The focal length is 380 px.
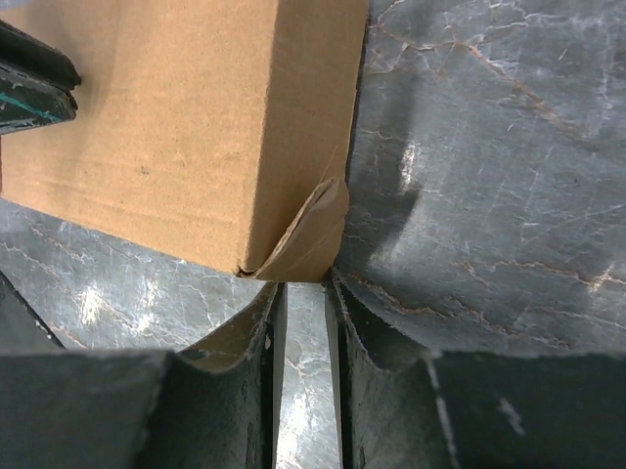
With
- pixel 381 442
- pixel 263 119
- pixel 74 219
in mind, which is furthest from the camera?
pixel 74 219

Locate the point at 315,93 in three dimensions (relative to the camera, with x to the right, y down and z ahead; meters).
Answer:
(0.001, -0.043, 0.116)

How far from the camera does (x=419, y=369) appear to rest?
0.132 feet

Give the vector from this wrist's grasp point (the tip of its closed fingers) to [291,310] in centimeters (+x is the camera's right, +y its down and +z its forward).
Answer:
(-0.6, 1.4, 1.6)

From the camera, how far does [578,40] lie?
0.106m

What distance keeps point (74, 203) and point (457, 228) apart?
15.0 cm

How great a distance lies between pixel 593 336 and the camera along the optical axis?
4.30 inches

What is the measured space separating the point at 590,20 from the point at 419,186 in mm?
64

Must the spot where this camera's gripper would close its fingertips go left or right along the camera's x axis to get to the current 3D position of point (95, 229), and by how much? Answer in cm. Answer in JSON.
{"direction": "left", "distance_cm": 8.3}

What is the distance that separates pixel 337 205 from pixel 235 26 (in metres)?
0.061

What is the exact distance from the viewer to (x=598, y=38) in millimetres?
104

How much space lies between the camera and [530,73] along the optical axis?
0.113 m

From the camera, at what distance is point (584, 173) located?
107 mm

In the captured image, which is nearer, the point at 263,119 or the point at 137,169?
the point at 263,119

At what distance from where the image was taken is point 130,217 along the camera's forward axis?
5.34 inches

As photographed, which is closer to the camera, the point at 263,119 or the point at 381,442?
the point at 381,442

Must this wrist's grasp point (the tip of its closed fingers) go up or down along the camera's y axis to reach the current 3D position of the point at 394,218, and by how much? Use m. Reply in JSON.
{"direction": "up", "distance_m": 0.024}

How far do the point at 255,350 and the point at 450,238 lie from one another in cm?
8.0

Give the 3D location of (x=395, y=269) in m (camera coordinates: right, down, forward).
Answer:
(0.031, 0.012, 0.139)

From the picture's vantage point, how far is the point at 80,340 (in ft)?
0.871

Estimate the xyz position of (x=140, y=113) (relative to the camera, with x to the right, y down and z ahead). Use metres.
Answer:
(-0.058, -0.041, 0.129)

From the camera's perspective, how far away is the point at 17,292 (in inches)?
12.44

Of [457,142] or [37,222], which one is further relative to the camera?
[37,222]

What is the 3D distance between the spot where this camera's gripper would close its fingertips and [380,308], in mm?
30

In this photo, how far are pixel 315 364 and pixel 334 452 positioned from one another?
0.038m

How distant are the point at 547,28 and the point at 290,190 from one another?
0.088 meters

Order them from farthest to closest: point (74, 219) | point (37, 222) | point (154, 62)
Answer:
1. point (37, 222)
2. point (74, 219)
3. point (154, 62)
